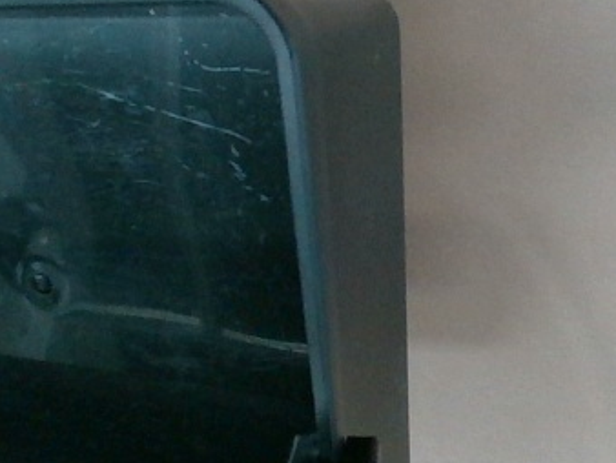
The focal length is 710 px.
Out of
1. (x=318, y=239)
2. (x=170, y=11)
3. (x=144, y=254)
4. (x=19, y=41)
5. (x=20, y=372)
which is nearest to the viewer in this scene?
(x=318, y=239)

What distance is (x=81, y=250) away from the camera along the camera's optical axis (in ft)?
0.961

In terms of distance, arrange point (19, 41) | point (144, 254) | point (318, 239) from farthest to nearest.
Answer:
point (144, 254) > point (19, 41) > point (318, 239)

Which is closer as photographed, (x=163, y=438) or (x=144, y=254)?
(x=144, y=254)

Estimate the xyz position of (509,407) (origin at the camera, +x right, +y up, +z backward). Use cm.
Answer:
(8.7, -7.6, -29.8)

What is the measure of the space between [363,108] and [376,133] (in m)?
0.014

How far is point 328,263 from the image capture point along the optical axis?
0.140 meters

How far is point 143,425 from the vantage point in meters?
0.309

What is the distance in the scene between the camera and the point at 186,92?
243mm

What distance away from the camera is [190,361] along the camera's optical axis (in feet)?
0.961

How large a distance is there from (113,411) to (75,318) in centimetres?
4.4

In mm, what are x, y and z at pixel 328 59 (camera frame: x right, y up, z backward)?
(4, 34, -139)

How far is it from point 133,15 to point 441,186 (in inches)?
4.86

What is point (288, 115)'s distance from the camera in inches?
5.15

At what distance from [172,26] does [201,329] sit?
118 millimetres

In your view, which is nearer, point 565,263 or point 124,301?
point 565,263

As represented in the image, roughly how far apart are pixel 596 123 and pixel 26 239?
0.228 meters

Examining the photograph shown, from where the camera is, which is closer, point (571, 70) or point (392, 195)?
point (392, 195)

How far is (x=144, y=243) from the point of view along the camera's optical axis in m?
0.280

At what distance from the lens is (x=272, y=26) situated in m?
0.128

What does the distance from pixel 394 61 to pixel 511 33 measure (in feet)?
0.173

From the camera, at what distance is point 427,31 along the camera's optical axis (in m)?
0.242

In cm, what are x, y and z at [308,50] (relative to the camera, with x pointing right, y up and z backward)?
(0.0, 3.3, -12.8)
